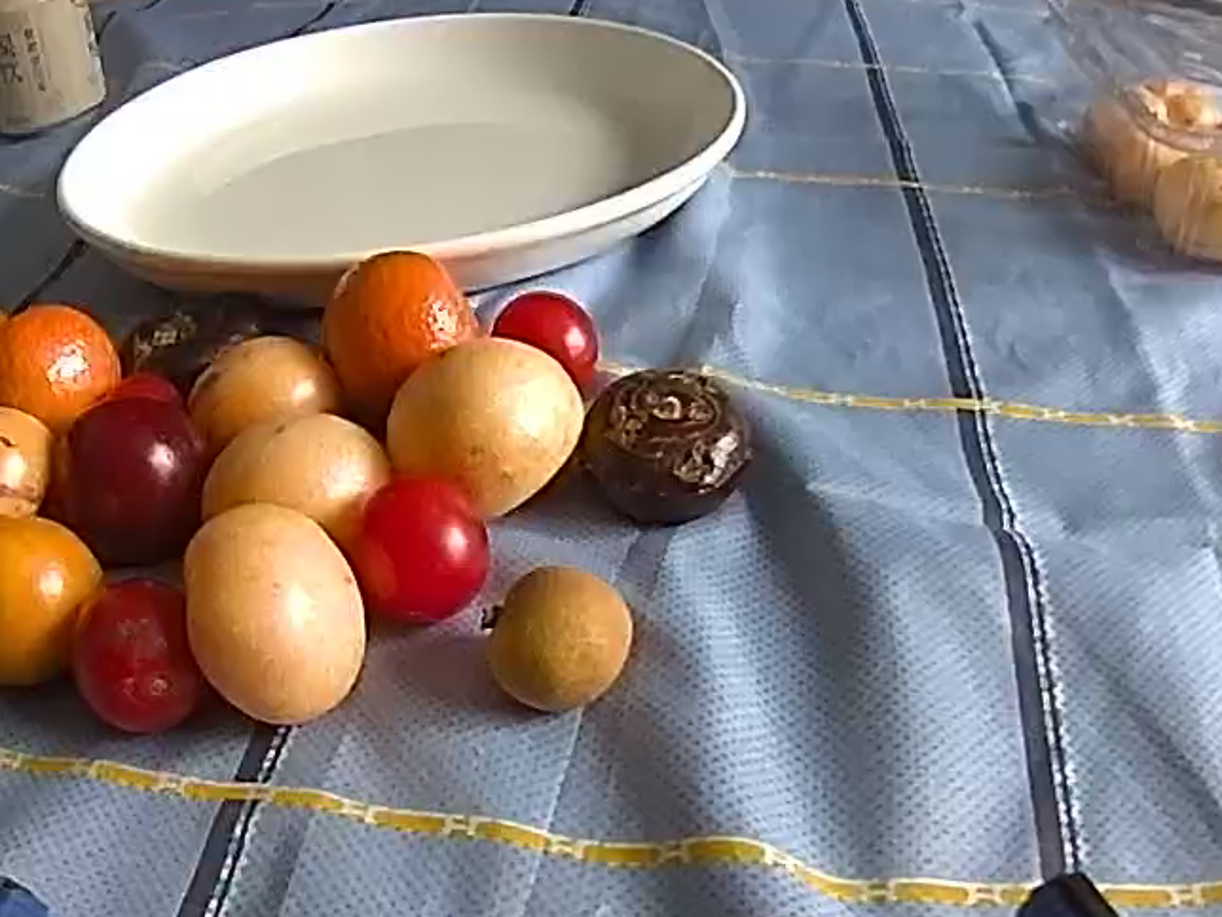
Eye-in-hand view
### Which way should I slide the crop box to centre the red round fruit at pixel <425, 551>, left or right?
left

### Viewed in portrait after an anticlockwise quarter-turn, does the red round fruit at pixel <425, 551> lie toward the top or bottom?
bottom

